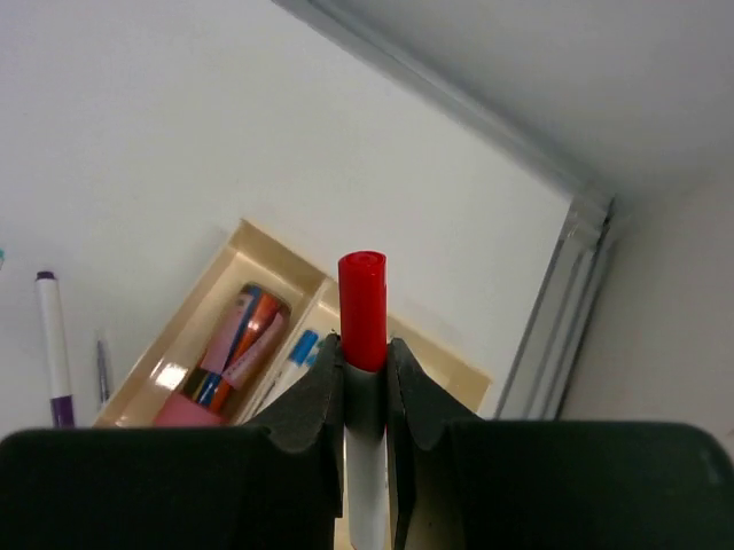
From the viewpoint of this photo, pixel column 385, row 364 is 121 mm away.
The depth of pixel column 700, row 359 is 370 mm.
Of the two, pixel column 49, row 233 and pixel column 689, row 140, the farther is pixel column 689, row 140.
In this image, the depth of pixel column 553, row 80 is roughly 462 mm.
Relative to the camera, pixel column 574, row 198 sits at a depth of 510 mm.
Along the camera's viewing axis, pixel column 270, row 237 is 314 mm out.
